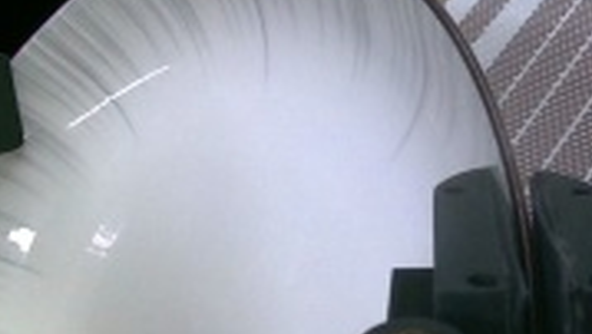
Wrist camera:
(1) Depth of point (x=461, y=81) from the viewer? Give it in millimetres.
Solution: About 132mm.
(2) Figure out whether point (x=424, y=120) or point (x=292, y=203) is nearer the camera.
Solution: Point (x=424, y=120).
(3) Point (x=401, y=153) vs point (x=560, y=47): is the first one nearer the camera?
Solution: Yes.
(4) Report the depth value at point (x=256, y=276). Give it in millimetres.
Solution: About 180mm.
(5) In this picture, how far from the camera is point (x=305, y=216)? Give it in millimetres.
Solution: About 173mm.
